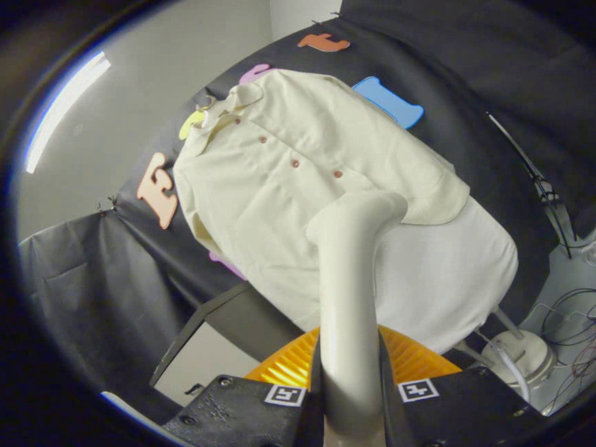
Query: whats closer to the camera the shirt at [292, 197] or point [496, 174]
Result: shirt at [292, 197]
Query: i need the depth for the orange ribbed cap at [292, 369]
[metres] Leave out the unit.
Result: 0.088
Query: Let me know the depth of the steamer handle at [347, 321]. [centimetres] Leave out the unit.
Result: 9.9
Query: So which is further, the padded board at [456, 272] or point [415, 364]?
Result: padded board at [456, 272]
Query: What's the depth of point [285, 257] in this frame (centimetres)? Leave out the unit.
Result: 37.0
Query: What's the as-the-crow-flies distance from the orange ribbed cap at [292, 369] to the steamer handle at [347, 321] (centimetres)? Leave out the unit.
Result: 4.1
